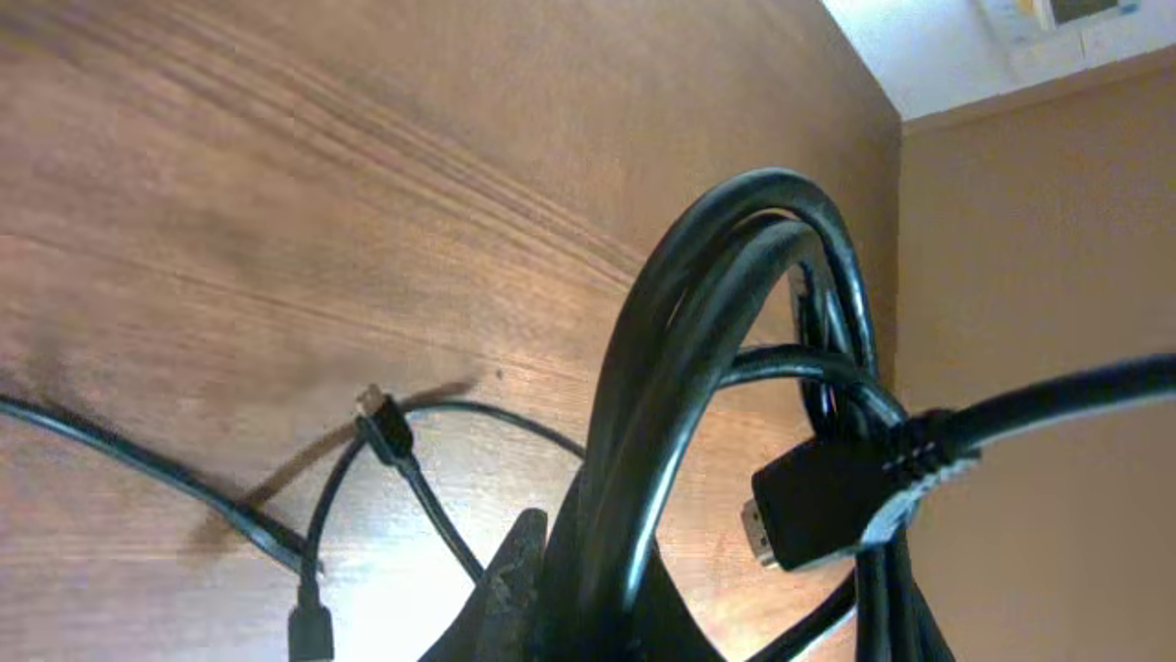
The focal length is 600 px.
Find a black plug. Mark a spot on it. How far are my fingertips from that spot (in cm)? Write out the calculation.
Where the fingertips would meet: at (583, 543), depth ≈ 9.5 cm
Black plug: at (838, 490), depth ≈ 12.2 cm
Ahead = object depth − fingertip depth = 12.2 − 9.5 = 2.7 cm
Right of the fingertips ≈ 5.2 cm
Down from the fingertips ≈ -0.1 cm
Total distance = √(ahead² + right² + down²) = √(2.7² + 5.2² + (-0.1)²) = 5.9 cm
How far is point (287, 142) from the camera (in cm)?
26.1
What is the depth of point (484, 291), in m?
0.333
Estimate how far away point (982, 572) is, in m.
0.714
